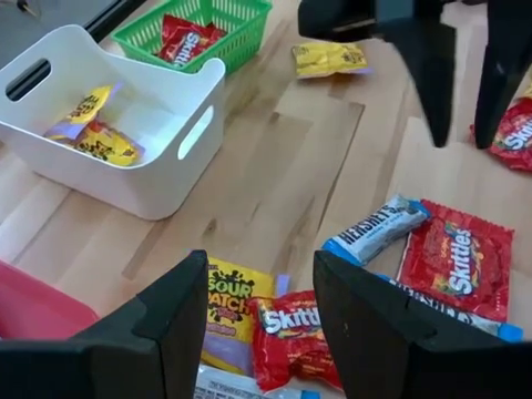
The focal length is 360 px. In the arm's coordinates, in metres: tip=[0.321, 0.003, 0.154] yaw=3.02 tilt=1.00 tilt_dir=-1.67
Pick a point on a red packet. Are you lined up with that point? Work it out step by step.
Red packet: at (456, 261)
Spot straight below the gripper: (254, 371)
Error right in the picture ≈ 0.153 m
Error up in the picture ≈ 0.075 m
Picture right, in the arm's axes = (cos(yaw), sin(yaw)) = (cos(3.02), sin(3.02)) = (-0.993, 0.121)
Picture up, in the arm's axes = (-sin(yaw), cos(yaw)) = (-0.121, -0.993)
Move = error right × picture right + error up × picture up = 0.153 × (-0.993, 0.121) + 0.075 × (-0.121, -0.993) = (-0.161, -0.056) m
Goal = tip + move = (0.321, 0.003) + (-0.161, -0.056) = (0.160, -0.053) m
Distance to move = √((-0.161)² + (-0.056)²) = 0.170 m
Lined up (within 0.02 m)? 0.170 ≥ 0.02, so no
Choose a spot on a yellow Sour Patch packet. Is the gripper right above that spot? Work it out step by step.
Yellow Sour Patch packet: at (239, 283)
Spot straight below the gripper: (254, 371)
Error right in the picture ≈ -0.008 m
Error up in the picture ≈ 0.060 m
Picture right, in the arm's axes = (cos(yaw), sin(yaw)) = (cos(3.02), sin(3.02)) = (-0.993, 0.121)
Picture up, in the arm's axes = (-sin(yaw), cos(yaw)) = (-0.121, -0.993)
Move = error right × picture right + error up × picture up = -0.008 × (-0.993, 0.121) + 0.060 × (-0.121, -0.993) = (0.001, -0.061) m
Goal = tip + move = (0.321, 0.003) + (0.001, -0.061) = (0.322, -0.058) m
Distance to move = √(0.001² + (-0.061)²) = 0.061 m
Lined up (within 0.02 m)? 0.061 ≥ 0.02, so no
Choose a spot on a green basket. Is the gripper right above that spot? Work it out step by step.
Green basket: at (242, 48)
Spot straight below the gripper: (254, 371)
Error right in the picture ≈ -0.001 m
Error up in the picture ≈ 0.336 m
Picture right, in the arm's axes = (cos(yaw), sin(yaw)) = (cos(3.02), sin(3.02)) = (-0.993, 0.121)
Picture up, in the arm's axes = (-sin(yaw), cos(yaw)) = (-0.121, -0.993)
Move = error right × picture right + error up × picture up = -0.001 × (-0.993, 0.121) + 0.336 × (-0.121, -0.993) = (-0.040, -0.334) m
Goal = tip + move = (0.321, 0.003) + (-0.040, -0.334) = (0.281, -0.331) m
Distance to move = √((-0.040)² + (-0.334)²) = 0.336 m
Lined up (within 0.02 m)? 0.336 ≥ 0.02, so no
